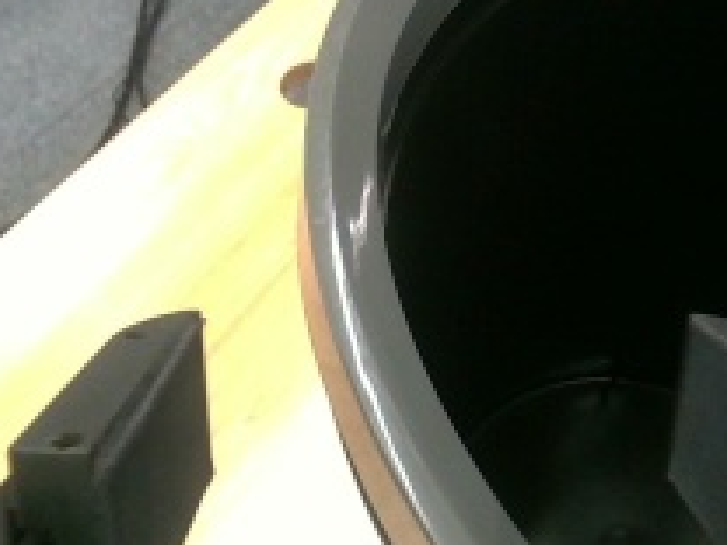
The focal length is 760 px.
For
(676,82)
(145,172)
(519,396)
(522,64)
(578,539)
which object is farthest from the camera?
(145,172)

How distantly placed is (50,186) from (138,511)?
4.424 feet

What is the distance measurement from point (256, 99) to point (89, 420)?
49.2cm

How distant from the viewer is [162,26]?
5.038 ft

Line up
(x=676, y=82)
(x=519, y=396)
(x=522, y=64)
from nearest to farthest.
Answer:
1. (x=522, y=64)
2. (x=676, y=82)
3. (x=519, y=396)

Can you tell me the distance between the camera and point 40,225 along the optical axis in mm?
489

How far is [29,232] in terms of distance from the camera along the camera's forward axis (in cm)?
48.5

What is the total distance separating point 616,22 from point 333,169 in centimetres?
14.0

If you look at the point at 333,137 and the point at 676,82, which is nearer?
the point at 333,137

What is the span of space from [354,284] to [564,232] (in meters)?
0.196

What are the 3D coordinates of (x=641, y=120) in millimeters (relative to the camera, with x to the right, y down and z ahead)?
(91, -50, 251)

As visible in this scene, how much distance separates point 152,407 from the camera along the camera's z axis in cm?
8.1

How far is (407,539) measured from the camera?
3.83 inches

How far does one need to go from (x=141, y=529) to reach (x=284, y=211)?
16.29 inches

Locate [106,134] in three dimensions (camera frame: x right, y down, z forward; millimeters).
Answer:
(-459, -245, 1377)

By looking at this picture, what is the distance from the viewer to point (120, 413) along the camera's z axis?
76 mm

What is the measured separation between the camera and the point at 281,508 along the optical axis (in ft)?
1.236

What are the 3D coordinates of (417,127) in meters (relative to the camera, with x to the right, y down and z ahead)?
(0.013, -0.034, 0.180)

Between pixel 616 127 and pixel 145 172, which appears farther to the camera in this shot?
pixel 145 172

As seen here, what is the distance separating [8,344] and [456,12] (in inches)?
14.19

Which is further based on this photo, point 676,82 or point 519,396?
point 519,396

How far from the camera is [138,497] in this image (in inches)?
3.05

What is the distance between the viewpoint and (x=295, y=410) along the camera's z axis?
16.02 inches
